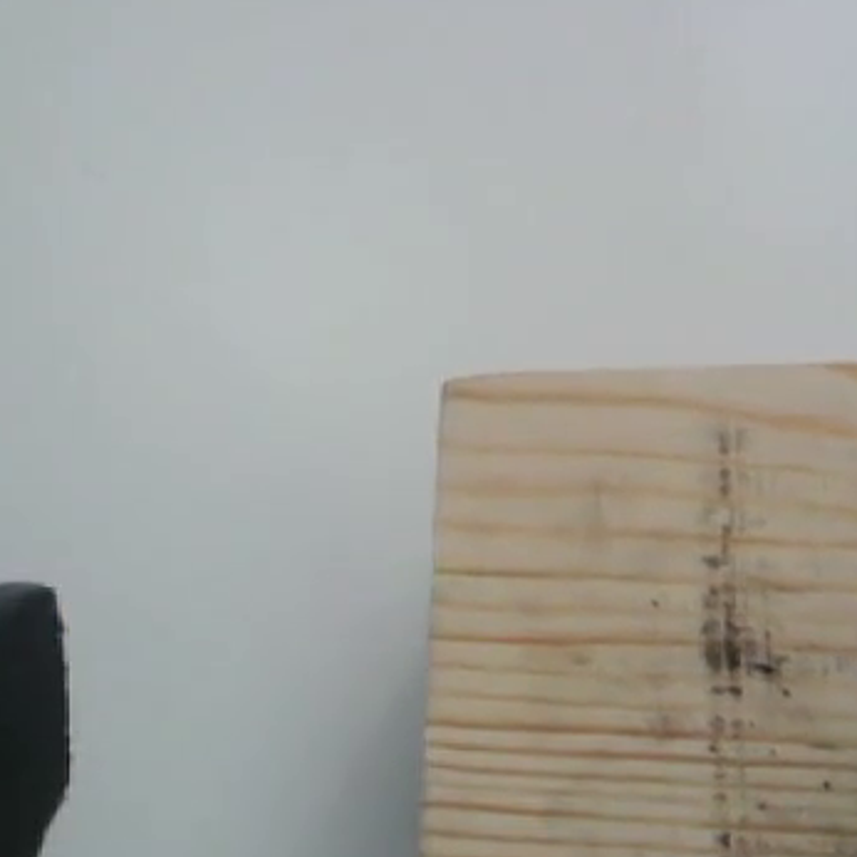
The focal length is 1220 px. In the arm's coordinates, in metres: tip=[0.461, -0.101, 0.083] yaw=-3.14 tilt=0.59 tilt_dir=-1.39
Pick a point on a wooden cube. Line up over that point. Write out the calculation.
Wooden cube: pixel (746, 570)
Spot straight below the gripper: (584, 703)
Error right in the picture ≈ 0.020 m
Error up in the picture ≈ 0.016 m
Picture right, in the arm's axes = (cos(yaw), sin(yaw)) = (cos(-3.14), sin(-3.14)) = (-1.000, -0.002)
Picture up, in the arm's axes = (-sin(yaw), cos(yaw)) = (0.002, -1.000)
Move = error right × picture right + error up × picture up = 0.020 × (-1.000, -0.002) + 0.016 × (0.002, -1.000) = (-0.020, -0.016) m
Target = tip + move = (0.461, -0.101) + (-0.020, -0.016) = (0.441, -0.117) m
Length of the move = √((-0.020)² + (-0.016)²) = 0.026 m
Lined up to begin with (within 0.02 m)? 0.026 ≥ 0.02, so no
